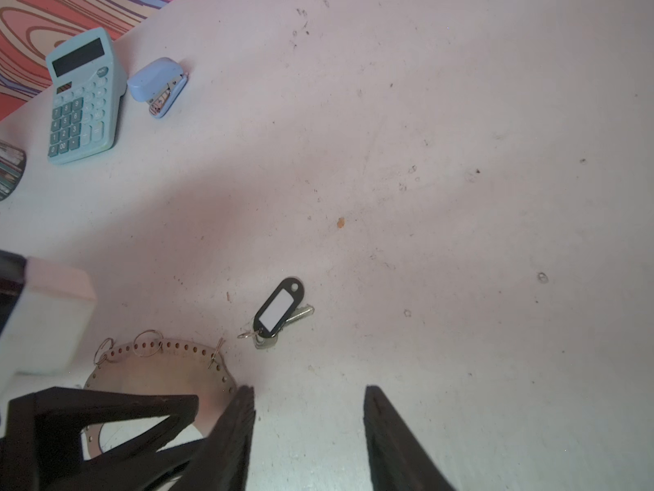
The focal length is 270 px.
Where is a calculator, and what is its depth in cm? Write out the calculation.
Position in the image: (82, 97)
Endpoints: (87, 31), (87, 156)
Apparent size = 156 − 31 = 125 px
True size ≈ 15.4 cm
Distance from the camera = focal length × true size ÷ apparent size = 270 × 15.4 ÷ 125 = 33.3 cm
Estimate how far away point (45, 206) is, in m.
0.370
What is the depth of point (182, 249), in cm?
26.7
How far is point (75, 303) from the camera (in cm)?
10.6
